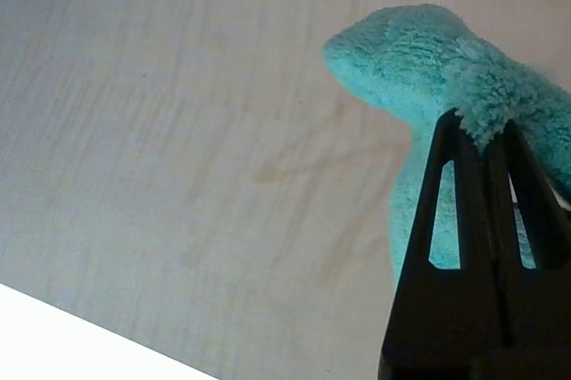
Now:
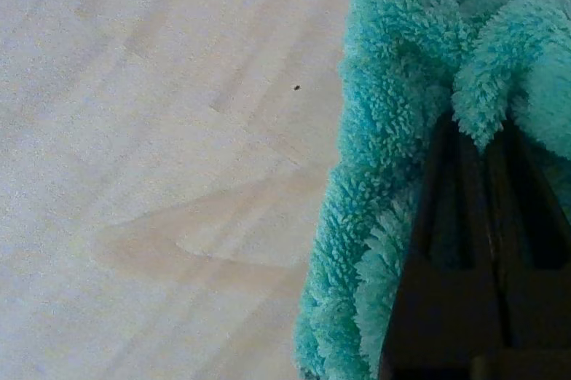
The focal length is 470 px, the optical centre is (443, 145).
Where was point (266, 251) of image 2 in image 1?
[309, 157]
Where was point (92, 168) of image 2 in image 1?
[249, 153]
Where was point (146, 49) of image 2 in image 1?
[255, 109]
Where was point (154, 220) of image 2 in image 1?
[273, 161]
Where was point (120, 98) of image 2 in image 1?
[251, 128]
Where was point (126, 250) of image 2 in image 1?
[267, 174]
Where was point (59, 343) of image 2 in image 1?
[255, 211]
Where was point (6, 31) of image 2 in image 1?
[211, 121]
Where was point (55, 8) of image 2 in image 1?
[224, 108]
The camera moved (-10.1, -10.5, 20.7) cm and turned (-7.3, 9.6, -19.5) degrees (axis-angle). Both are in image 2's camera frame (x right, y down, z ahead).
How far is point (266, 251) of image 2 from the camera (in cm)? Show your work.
Match in image 1: (309, 157)
Lens distortion: small
Corrected for the turn = (309, 157) rotated by (7.3, -9.6, 19.5) degrees = (233, 34)
Disparity in y = 34 − 251 = -217 px
Pixels from centre = 34 − 145 = -111 px
Depth = (focal length × move down − pixels from centre × move ahead) ÷ disparity = (470 × (-10.5) − (-111) × 20.7) ÷ (-217) = (-4935 − (-2297.7)) ÷ (-217) = -2637.3 ÷ (-217) = 12.2 cm
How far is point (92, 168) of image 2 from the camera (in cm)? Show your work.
Match in image 1: (249, 153)
Lens distortion: too large to triangulate
Depth ≈ 12.6 cm
